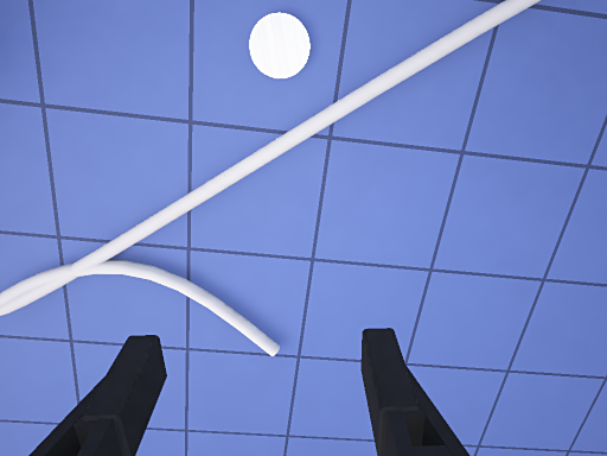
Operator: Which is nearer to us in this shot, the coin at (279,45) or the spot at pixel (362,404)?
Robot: coin at (279,45)
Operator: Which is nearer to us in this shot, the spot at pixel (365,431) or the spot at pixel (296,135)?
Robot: spot at pixel (296,135)
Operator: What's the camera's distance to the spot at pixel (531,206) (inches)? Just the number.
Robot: 7.0
